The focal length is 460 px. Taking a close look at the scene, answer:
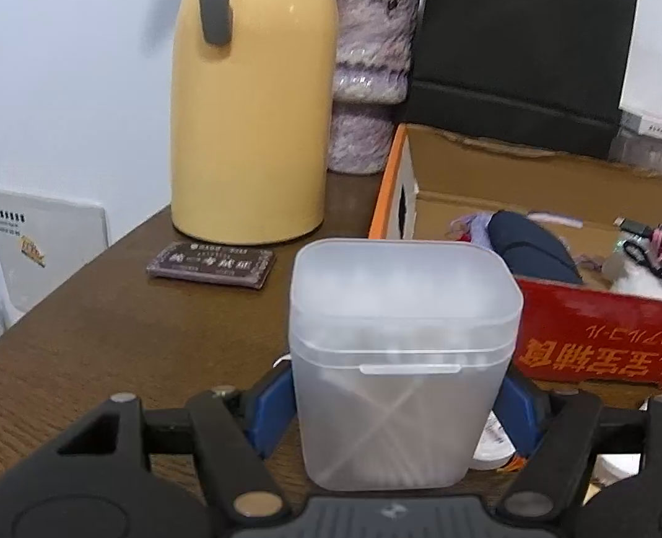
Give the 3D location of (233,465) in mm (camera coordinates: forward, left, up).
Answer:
(74, 18, -34)

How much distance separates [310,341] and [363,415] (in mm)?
27

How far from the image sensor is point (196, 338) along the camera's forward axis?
0.26m

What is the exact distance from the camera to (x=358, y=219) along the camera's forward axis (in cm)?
43.9

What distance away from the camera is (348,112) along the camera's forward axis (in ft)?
1.76

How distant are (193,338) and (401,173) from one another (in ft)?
0.62

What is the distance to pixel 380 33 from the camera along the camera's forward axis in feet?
1.56

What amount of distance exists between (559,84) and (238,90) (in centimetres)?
37.3

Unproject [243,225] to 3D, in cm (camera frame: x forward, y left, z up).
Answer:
(35.9, 6.9, 3.3)

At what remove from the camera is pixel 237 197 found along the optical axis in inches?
13.70

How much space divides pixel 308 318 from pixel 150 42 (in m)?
0.74

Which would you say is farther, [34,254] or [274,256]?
[34,254]

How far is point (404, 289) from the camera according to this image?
0.11 m

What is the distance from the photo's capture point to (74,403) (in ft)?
0.67

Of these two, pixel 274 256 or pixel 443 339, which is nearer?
pixel 443 339

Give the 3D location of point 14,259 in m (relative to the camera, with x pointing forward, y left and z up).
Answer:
(0.960, 0.806, 0.020)

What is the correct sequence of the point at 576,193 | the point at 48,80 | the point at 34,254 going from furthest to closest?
the point at 34,254
the point at 48,80
the point at 576,193

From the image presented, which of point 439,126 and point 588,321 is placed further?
point 439,126

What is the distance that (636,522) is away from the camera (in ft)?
0.15

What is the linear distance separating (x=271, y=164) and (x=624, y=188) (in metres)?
0.33

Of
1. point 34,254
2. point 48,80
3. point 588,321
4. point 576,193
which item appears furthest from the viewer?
point 34,254

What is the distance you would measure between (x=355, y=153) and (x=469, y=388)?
477mm

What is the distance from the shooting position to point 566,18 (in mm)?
422
